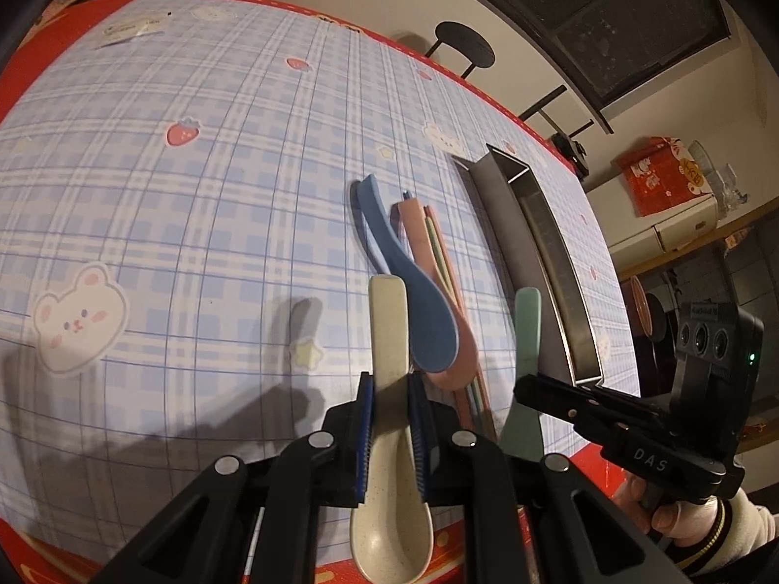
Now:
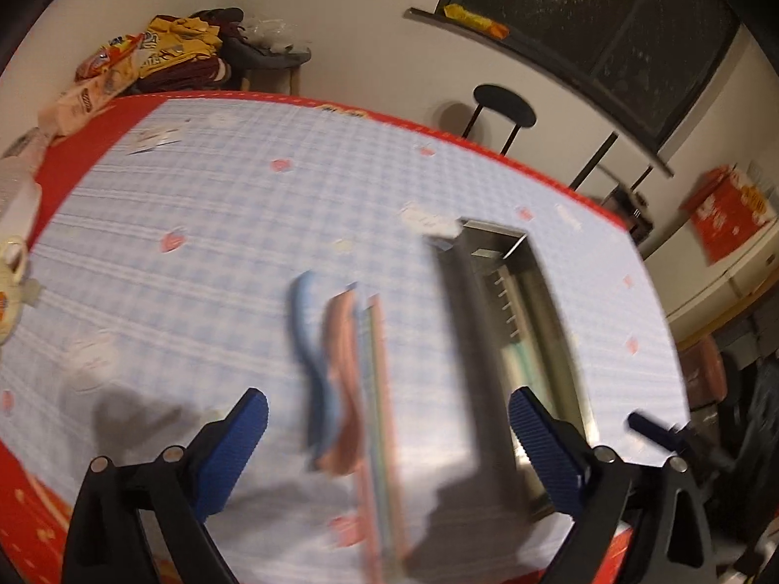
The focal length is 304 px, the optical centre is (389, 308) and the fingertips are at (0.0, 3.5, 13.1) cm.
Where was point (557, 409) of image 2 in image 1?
[562, 322]
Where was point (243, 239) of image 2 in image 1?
[278, 134]
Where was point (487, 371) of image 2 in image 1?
[521, 281]
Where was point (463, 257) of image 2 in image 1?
[490, 177]
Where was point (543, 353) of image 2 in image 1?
[547, 272]
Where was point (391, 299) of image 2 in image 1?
[440, 210]
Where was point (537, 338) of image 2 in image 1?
[541, 256]
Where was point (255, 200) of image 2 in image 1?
[280, 94]
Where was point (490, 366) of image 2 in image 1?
[527, 277]
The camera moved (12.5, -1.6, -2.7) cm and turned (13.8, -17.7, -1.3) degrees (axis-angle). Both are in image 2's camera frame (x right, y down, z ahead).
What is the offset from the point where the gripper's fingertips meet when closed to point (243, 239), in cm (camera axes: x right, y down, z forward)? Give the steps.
Same point in image 1: (278, 134)
Lens distortion: noticeable, but triangulation still works here
Corrected for the turn = (278, 134) rotated by (-13.8, 17.7, 1.3) degrees = (385, 227)
Shift in x = 385 - 243 = 142 px
Pixels from centre = 385 - 389 = -4 px
Depth = (focal length * move right - pixels from centre * move ahead) / shift = (304 * 12.5 - (-4) * (-2.7)) / 142 = (3800 - 10.8) / 142 = 3789.2 / 142 = 26.7 cm
Right of the camera ≈ -14.3 cm
Down from the camera ≈ -6.7 cm
Offset = (right, down, depth) - fingertips = (-14.3, -6.7, 26.7) - (0.0, 3.5, 13.1) = (-14.3, -10.2, 13.6) cm
Between the fingers? no
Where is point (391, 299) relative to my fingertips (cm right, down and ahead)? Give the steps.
Same point in image 1: (440, 210)
Lens distortion: small
Corrected for the turn = (440, 210) rotated by (-13.8, 17.7, 1.3) degrees = (542, 283)
Shift in x = 542 - 391 = 151 px
Pixels from centre = 542 - 389 = 153 px
Depth = (focal length * move right - pixels from centre * move ahead) / shift = (304 * 12.5 - 153 * (-2.7)) / 151 = (3800 - (-413.1)) / 151 = 4213.1 / 151 = 27.9 cm
Right of the camera = (x - centre x) * depth / focal length = (391 - 389) * 27.9 / 304 = 0.2 cm
Down from the camera = (y - centre y) * depth / focal length = (299 - 308) * 27.9 / 304 = -0.8 cm
Offset = (right, down, depth) - fingertips = (0.2, -0.8, 27.9) - (0.0, 3.5, 13.1) = (0.2, -4.3, 14.8) cm
Between the fingers? no
